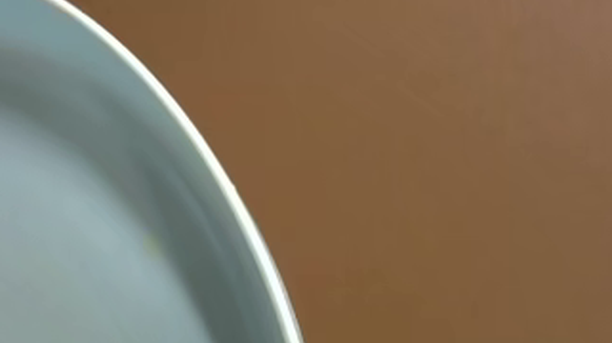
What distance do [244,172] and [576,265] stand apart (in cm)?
23.8

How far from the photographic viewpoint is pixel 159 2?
0.503 meters

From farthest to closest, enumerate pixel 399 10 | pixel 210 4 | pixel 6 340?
1. pixel 210 4
2. pixel 399 10
3. pixel 6 340

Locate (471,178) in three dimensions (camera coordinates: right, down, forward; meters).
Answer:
(0.108, 0.005, 0.402)

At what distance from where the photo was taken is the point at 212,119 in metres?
0.478

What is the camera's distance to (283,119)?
1.496 feet

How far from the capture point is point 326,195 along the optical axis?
43.9 cm

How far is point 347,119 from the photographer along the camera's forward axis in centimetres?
43.7

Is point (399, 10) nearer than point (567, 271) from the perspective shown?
No

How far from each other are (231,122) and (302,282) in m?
0.131

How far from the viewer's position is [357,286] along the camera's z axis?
426 mm

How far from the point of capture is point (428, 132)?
41.6cm

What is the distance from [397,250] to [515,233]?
0.078 m

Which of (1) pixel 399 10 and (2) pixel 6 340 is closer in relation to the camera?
(2) pixel 6 340

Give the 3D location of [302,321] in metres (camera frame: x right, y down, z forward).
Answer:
(-0.003, 0.108, 0.439)

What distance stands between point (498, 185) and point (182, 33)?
266 millimetres

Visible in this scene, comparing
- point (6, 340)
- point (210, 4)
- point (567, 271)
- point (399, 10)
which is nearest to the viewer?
point (6, 340)

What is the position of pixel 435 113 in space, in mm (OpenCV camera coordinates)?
(86, -38, 415)

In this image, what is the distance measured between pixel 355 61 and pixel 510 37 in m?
0.103

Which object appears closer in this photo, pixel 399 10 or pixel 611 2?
pixel 611 2

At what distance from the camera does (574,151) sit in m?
0.380

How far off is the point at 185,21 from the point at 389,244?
9.22 inches

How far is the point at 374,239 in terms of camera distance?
0.424m
